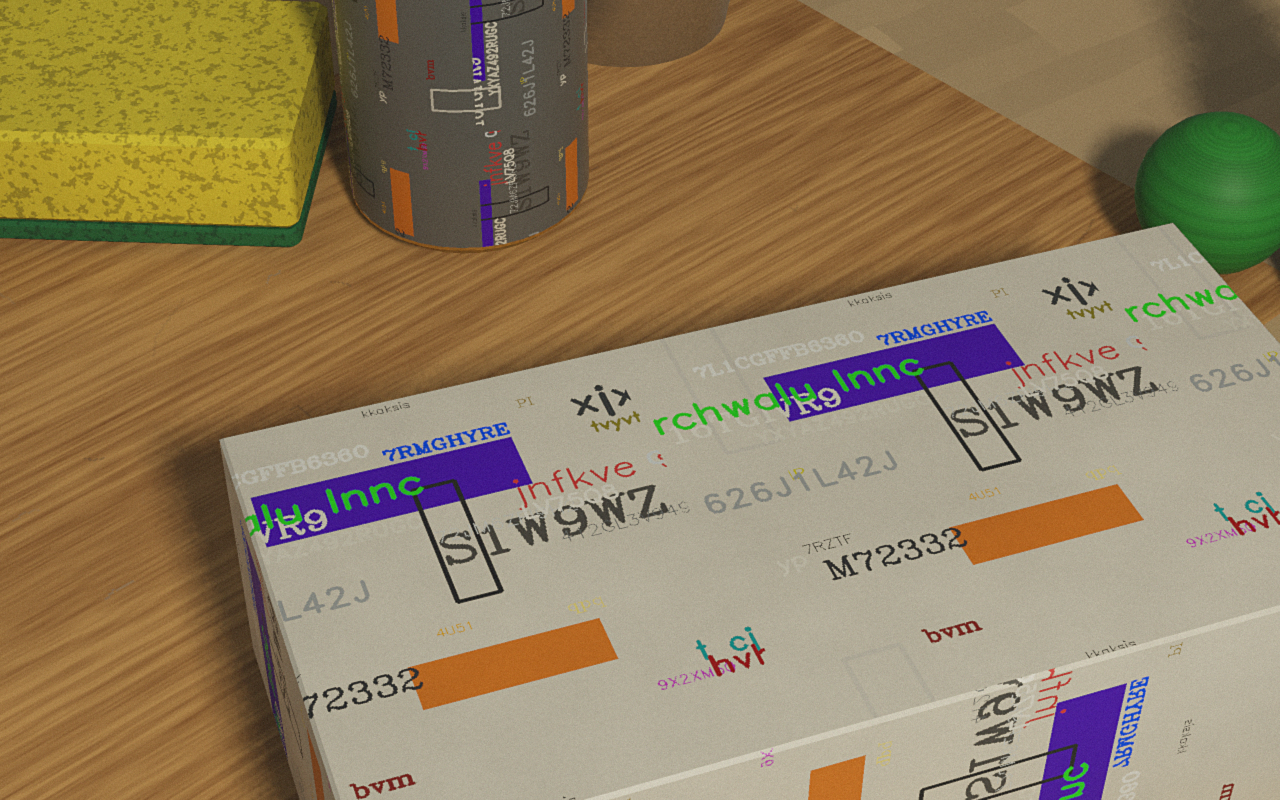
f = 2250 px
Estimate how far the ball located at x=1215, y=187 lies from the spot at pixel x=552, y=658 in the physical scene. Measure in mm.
249mm
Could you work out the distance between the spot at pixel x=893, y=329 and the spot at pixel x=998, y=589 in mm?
78mm
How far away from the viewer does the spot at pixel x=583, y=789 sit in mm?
390mm
